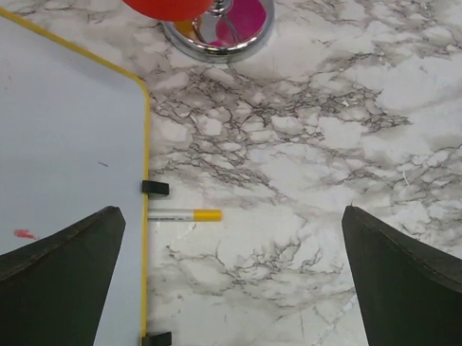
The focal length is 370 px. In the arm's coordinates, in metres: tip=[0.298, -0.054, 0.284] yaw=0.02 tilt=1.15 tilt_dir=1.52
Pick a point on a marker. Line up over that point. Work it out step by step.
Marker: at (157, 214)
Where the gripper would land: (204, 251)
Gap right in the image ≈ -0.052 m
Gap up in the image ≈ 0.038 m
Image right, in the arm's axes = (cos(yaw), sin(yaw)) = (cos(0.02), sin(0.02)) = (1.000, 0.020)
Image up, in the arm's axes = (-sin(yaw), cos(yaw)) = (-0.020, 1.000)
Move = gap right × image right + gap up × image up = -0.052 × (1.000, 0.020) + 0.038 × (-0.020, 1.000) = (-0.053, 0.037) m
New position = tip + move = (0.298, -0.054) + (-0.053, 0.037) = (0.245, -0.017) m
Length of the move = √((-0.053)² + 0.037²) = 0.065 m
Lined up to begin with (within 0.02 m)? 0.065 ≥ 0.02, so no
